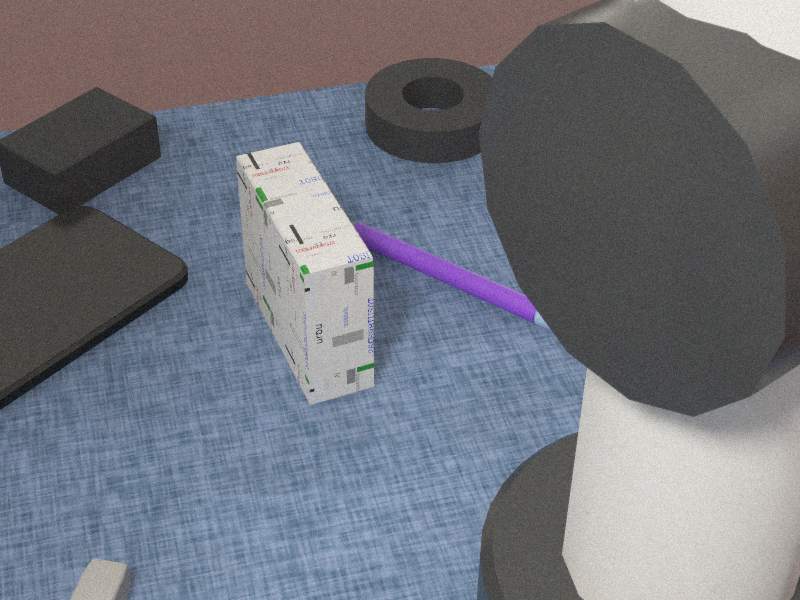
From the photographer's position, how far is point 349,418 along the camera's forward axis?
0.553 m

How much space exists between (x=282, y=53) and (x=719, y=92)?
70.65 inches

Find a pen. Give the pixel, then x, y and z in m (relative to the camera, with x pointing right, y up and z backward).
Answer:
[449, 273], at (0.022, 0.012, -0.610)

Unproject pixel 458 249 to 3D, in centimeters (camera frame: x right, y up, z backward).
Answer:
(2.7, 2.3, -63.6)

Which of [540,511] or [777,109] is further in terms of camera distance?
[540,511]

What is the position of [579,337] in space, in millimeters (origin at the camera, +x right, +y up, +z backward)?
(47, -10, -356)

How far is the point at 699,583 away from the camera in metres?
0.407

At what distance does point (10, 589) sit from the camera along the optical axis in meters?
0.487

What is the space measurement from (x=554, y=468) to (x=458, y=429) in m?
0.070

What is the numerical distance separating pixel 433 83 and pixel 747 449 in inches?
15.23

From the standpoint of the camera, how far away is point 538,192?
1.132ft

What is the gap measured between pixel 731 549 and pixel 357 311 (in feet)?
0.625

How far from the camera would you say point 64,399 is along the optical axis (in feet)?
1.836

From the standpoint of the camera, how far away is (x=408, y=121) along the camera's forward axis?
26.85 inches

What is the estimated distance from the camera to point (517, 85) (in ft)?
1.096

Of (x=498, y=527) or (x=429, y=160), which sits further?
(x=429, y=160)

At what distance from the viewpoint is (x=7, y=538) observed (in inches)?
19.87

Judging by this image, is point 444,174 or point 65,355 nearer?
point 65,355
